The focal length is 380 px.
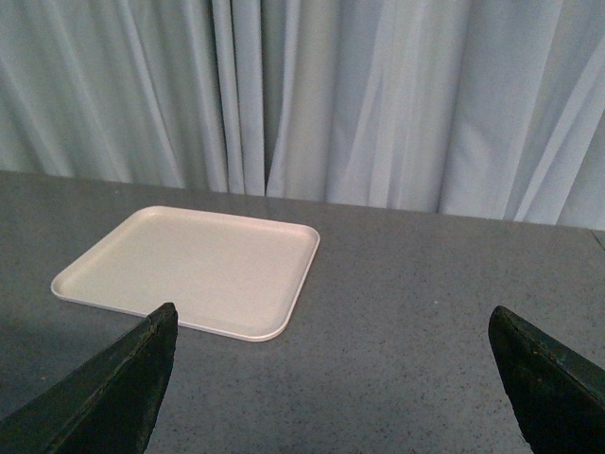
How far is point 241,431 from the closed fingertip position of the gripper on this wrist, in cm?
26.5

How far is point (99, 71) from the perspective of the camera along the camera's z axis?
630mm

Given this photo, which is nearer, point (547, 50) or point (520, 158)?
point (547, 50)

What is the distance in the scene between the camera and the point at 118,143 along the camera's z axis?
0.70 meters

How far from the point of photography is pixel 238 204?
0.66 metres

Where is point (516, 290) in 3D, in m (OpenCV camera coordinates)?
(0.262, 0.073, 0.459)

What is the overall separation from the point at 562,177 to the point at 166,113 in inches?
24.45

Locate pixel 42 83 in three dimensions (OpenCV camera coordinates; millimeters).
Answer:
(-474, -269, 678)

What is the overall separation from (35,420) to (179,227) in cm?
55.1

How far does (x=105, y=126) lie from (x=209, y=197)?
22.6 cm

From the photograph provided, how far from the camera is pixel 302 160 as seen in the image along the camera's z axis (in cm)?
63.1

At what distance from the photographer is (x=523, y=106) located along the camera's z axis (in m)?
0.47

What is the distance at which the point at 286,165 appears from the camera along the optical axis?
0.63m

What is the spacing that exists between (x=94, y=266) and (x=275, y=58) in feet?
1.27

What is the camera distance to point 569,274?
0.48 metres

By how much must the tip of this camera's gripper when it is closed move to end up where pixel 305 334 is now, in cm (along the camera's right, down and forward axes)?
(-0.5, 8.7, 30.1)

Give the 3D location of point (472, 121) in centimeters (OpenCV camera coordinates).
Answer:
(23.2, -15.1, 51.3)

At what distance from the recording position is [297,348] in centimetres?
38.6

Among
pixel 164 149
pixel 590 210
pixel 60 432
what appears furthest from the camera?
pixel 164 149

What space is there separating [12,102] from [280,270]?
2.042 feet

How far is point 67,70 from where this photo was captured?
2.036 ft

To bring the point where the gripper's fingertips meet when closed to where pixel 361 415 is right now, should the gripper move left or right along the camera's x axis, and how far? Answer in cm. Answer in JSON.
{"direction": "right", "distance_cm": 4.3}

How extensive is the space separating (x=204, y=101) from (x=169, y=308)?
561 mm

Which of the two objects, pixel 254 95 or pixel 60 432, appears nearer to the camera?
pixel 60 432

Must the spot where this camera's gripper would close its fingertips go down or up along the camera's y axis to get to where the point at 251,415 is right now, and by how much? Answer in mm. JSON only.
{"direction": "down", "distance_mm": 137}

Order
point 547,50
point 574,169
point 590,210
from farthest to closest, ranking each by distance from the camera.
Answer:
1. point 590,210
2. point 574,169
3. point 547,50

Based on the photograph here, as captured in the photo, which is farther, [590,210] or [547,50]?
[590,210]
